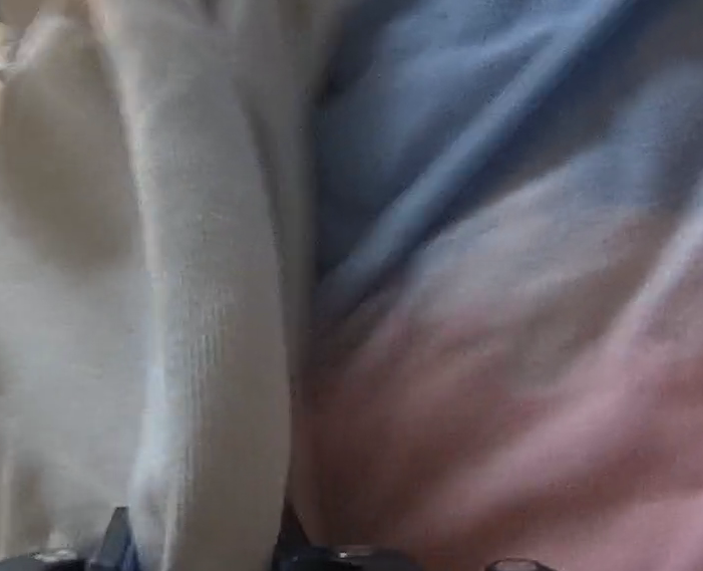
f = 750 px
What depth would a depth sensor at the camera report for the blanket at column 686, row 328, in inches?
=> 5.4
What's the distance to point column 429, row 335 from the camera position, in inches?
=> 7.4
Depth of point column 236, row 309 from the viewer, in inches?
=> 4.6
distance camera point column 515, row 169
Report lengths in inches.
=> 7.4
Camera-to-point column 548, row 500 range, in inches?
=> 5.7
Estimate the camera's range to point column 541, row 319. Report lengths in inches.
=> 6.5
Tell me the distance from the camera to point column 580, row 328. Report lengths in inches.
=> 6.1
